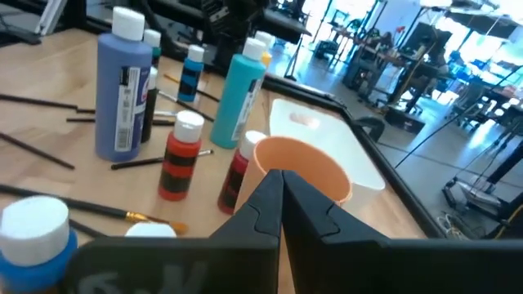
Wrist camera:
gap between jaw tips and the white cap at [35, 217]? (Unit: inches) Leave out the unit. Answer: 4.8
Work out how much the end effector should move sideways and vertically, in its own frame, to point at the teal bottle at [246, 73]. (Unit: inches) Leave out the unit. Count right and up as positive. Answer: -1.1, 0.9
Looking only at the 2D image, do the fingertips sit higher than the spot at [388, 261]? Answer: yes
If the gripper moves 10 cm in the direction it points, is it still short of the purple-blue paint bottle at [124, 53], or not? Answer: yes
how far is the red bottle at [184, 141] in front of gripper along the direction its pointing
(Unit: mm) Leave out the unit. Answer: 147
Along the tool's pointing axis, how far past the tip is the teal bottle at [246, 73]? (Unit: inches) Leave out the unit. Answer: 10.8
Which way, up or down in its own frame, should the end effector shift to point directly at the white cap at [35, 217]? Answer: down
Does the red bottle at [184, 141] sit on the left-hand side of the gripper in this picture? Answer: yes
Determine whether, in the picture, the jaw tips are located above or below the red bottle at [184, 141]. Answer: below
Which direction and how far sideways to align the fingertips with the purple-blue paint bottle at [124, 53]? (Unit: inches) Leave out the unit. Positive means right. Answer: -5.4
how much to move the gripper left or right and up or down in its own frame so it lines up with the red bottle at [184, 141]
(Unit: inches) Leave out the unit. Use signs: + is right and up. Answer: -3.3, -1.1
